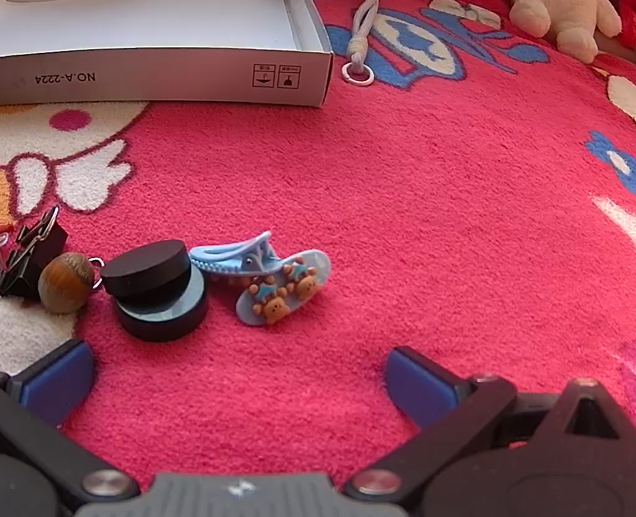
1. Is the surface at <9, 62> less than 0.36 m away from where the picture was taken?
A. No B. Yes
B.
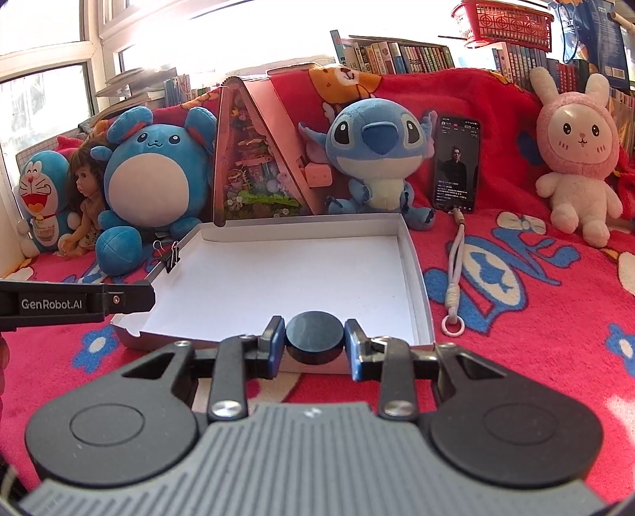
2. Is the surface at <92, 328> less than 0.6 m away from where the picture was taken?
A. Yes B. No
A.
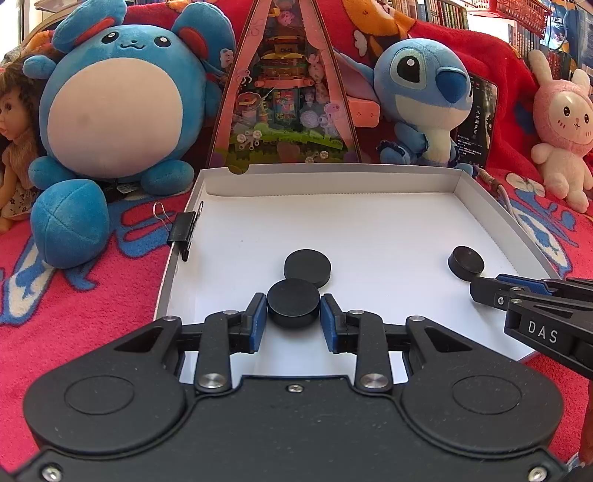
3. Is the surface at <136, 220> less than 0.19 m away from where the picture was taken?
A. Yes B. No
B.
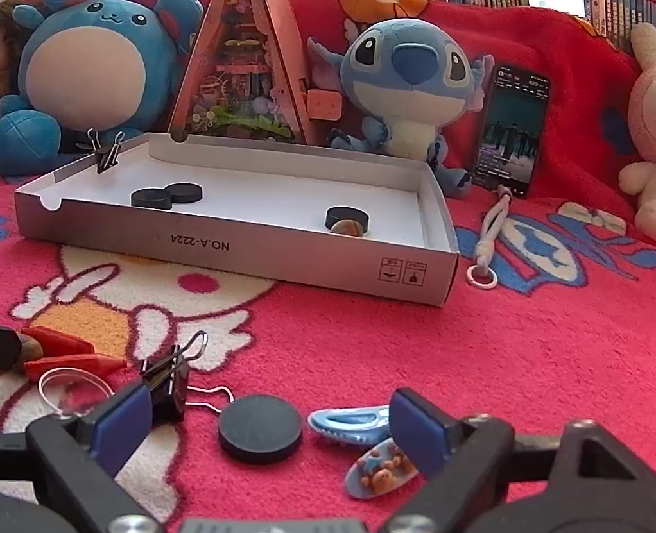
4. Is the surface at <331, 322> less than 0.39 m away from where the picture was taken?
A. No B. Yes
B.
